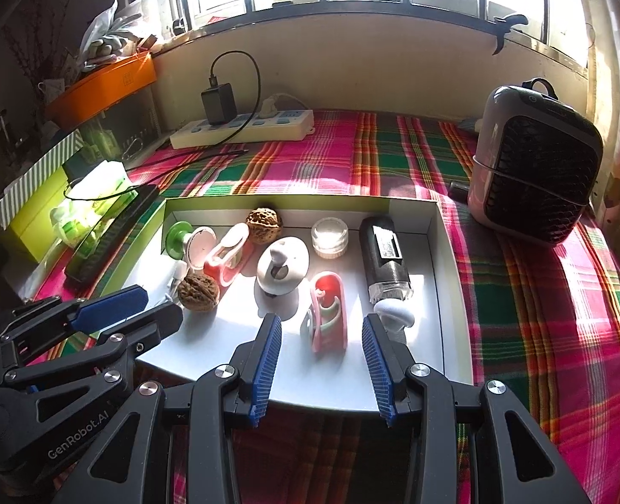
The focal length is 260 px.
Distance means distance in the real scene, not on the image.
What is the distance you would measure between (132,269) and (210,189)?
0.456 feet

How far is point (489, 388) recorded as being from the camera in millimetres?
61

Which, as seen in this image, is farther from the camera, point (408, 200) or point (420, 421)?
point (408, 200)

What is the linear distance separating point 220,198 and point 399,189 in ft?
0.563

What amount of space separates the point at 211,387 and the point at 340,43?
19.19 inches

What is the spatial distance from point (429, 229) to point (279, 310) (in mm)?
131

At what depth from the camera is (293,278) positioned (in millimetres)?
165

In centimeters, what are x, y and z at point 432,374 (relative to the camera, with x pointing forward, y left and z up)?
(7.2, -4.0, -4.0)

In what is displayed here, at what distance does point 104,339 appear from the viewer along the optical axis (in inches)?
3.50

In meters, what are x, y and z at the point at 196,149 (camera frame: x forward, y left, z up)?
(0.389, 0.193, 0.174)

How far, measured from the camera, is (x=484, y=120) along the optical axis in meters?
0.154

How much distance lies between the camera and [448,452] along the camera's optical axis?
0.137 feet

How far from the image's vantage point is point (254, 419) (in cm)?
6.5

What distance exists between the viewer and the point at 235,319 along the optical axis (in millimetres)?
169

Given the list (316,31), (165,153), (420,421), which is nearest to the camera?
(420,421)

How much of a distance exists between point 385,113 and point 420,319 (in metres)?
0.392

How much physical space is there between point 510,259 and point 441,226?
83mm

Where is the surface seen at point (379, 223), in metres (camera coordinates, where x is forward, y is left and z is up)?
(0.187, -0.051, 0.021)

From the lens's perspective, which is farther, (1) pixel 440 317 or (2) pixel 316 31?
(2) pixel 316 31

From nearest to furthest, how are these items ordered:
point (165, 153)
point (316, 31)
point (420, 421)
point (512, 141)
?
point (420, 421)
point (512, 141)
point (316, 31)
point (165, 153)

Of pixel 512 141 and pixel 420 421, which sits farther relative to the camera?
pixel 512 141

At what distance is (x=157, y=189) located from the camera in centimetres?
28.8

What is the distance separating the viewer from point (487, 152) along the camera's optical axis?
0.526 feet
